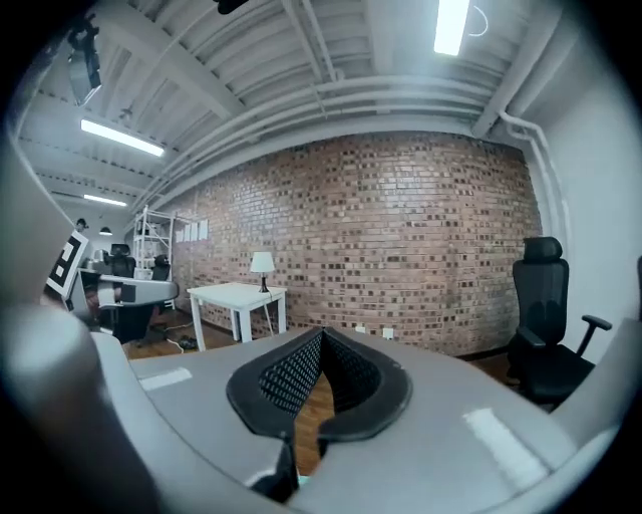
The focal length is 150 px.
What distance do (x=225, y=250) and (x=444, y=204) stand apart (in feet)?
8.39

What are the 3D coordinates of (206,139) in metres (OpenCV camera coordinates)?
(-1.483, -1.491, 1.392)

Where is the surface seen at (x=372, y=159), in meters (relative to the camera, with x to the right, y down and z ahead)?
(0.517, -0.948, 1.323)

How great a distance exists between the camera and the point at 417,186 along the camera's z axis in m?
1.20

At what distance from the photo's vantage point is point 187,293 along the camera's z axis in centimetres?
214.8

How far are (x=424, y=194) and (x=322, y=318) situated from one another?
5.035ft

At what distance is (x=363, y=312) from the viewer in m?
1.31

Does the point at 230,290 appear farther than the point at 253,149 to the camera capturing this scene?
No

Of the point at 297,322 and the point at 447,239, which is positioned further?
the point at 297,322

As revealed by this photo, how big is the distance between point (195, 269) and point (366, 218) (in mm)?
2654

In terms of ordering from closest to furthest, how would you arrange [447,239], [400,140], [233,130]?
[447,239]
[400,140]
[233,130]

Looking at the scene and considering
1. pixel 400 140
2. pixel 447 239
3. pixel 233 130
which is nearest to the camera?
pixel 447 239

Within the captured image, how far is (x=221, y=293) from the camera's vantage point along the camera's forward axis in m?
1.22

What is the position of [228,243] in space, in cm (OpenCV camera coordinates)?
(-122.8, -14.2, 182.6)

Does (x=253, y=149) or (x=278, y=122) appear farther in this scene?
(x=253, y=149)

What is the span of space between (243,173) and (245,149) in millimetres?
397

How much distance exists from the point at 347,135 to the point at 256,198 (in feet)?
4.22

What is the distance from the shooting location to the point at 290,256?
60.77 inches

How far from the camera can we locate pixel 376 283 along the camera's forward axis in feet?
4.24

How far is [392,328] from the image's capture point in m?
1.23

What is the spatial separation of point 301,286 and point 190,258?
84.78 inches

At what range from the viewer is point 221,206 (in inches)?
74.99

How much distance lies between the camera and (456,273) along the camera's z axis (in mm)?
1079
